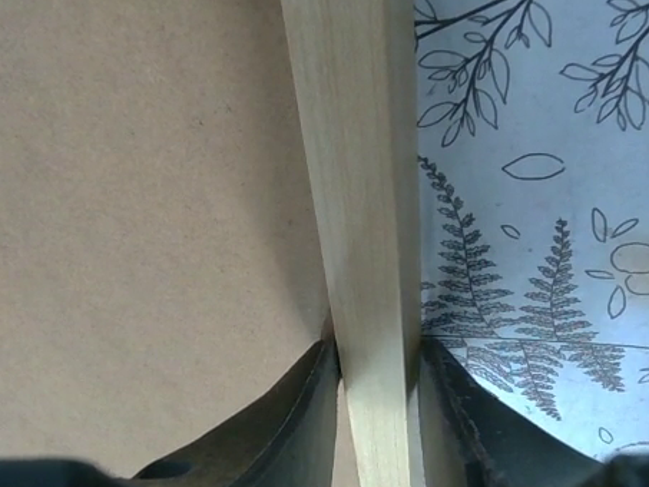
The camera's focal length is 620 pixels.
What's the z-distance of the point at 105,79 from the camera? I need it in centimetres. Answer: roughly 12.3 centimetres
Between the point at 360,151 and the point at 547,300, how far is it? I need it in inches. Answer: roughly 2.0 inches
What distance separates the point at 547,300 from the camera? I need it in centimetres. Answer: roughly 12.4 centimetres
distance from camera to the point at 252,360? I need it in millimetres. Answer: roughly 168 millimetres
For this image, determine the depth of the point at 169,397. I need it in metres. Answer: roughly 0.196 metres
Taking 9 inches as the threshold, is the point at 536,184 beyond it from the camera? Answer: no
